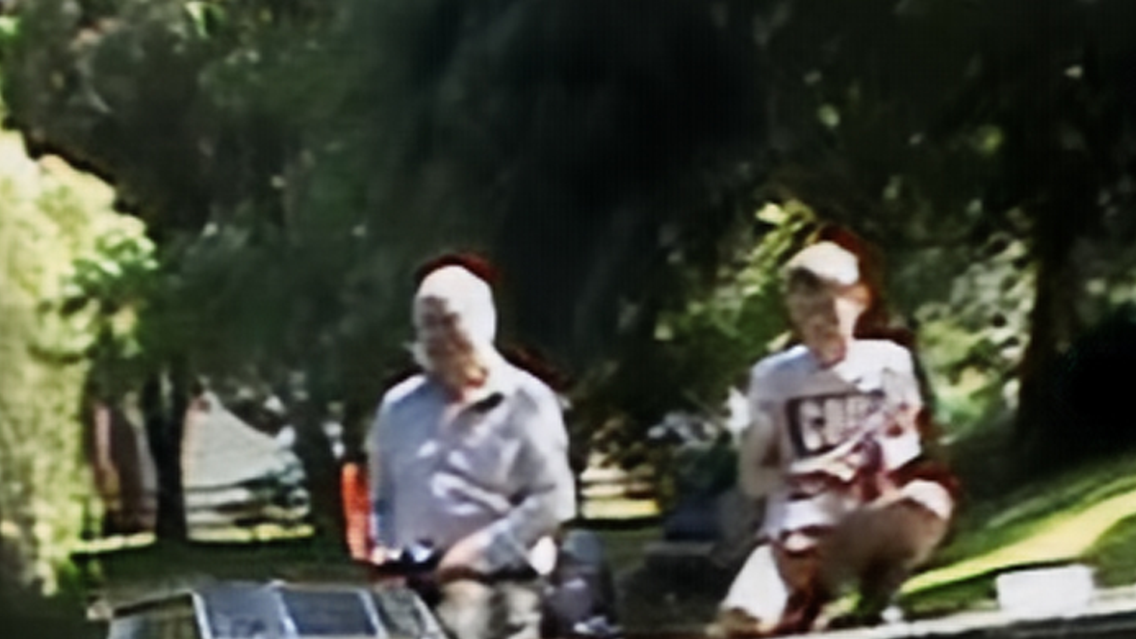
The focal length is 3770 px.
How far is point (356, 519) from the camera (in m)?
7.51
